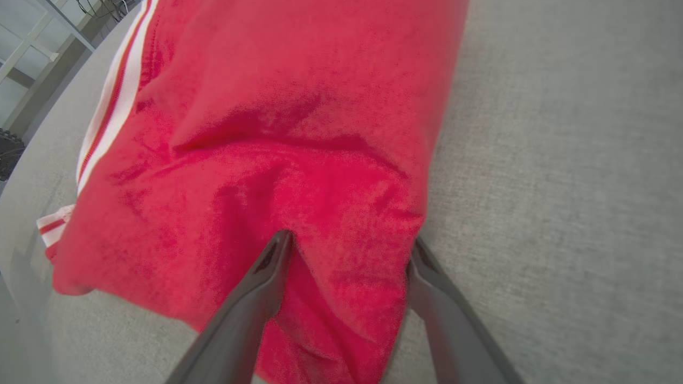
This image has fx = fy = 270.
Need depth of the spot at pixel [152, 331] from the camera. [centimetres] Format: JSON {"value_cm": 13.3}
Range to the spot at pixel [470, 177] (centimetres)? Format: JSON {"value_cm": 10.0}
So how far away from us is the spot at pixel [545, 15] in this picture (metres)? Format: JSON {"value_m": 0.119}
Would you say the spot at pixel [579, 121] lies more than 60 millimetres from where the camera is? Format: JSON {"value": true}
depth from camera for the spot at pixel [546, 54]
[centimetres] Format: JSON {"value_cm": 11.0}
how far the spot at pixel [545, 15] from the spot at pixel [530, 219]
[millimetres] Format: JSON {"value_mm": 98}
